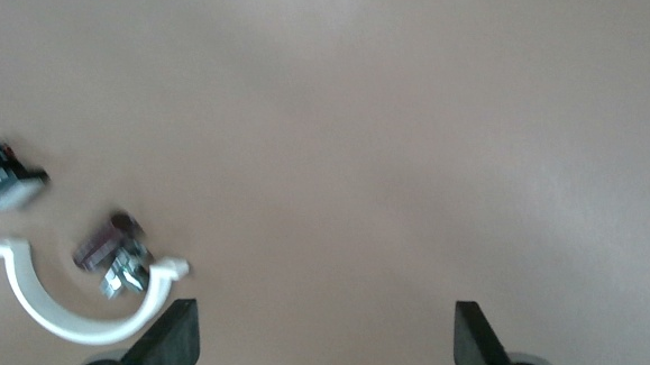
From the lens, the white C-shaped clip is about 44.4 cm away.
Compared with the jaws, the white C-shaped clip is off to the left.
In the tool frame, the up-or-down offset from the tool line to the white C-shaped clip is 13.3 cm down.
